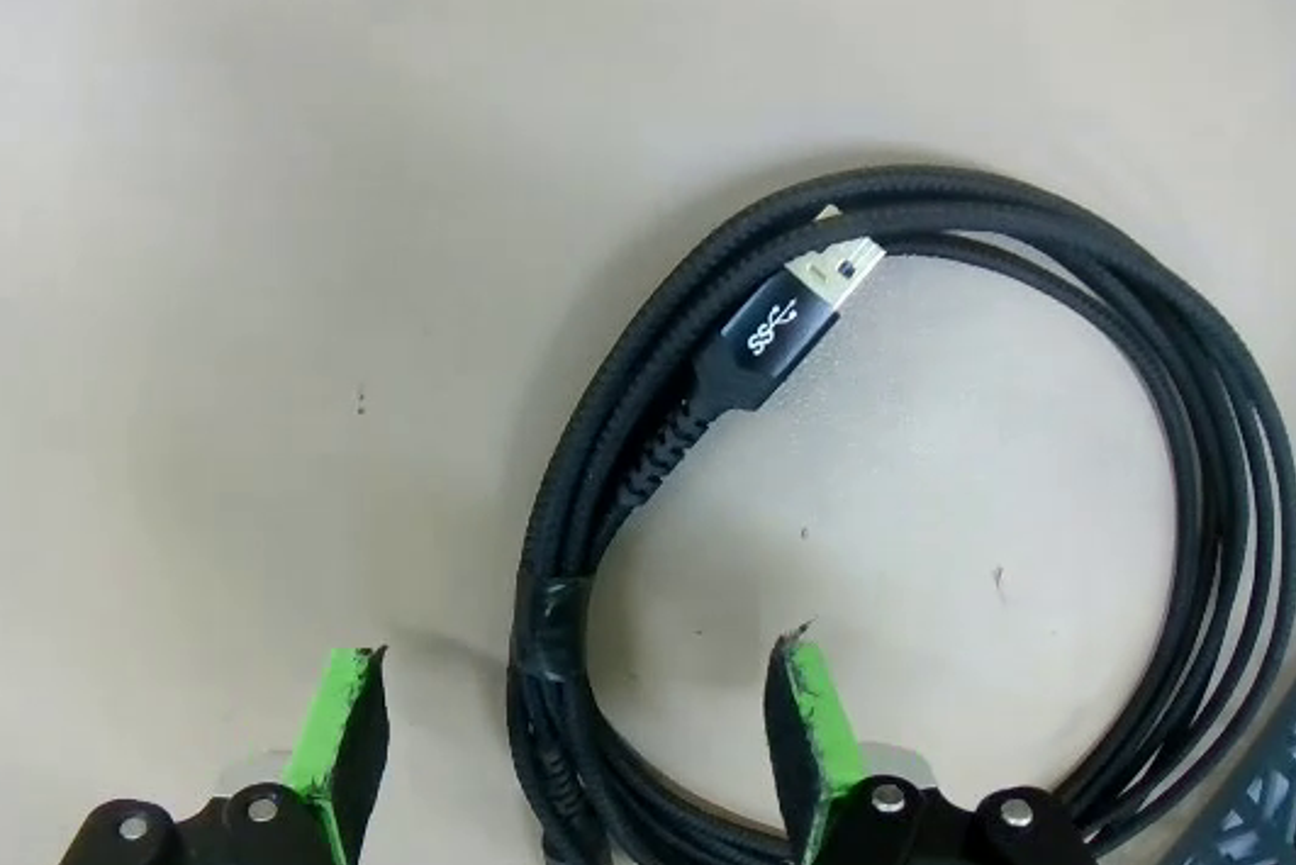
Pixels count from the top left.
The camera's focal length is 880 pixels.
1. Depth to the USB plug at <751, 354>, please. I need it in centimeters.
13.4 cm
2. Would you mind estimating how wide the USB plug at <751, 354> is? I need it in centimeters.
1.2 cm
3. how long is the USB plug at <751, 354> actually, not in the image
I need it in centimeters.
3.8 cm
